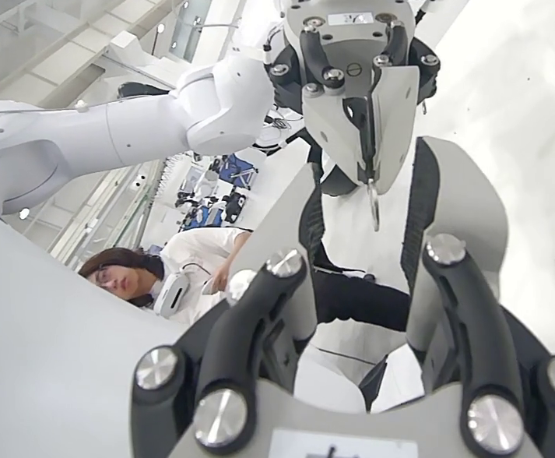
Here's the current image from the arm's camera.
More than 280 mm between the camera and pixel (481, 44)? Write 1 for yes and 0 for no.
1
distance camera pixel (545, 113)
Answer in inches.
10 in
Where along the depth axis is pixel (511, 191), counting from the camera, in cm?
28 cm
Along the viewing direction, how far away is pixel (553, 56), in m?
0.27 m
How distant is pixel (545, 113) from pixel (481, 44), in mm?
184 mm
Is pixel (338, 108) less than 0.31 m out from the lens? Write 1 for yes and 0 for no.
1
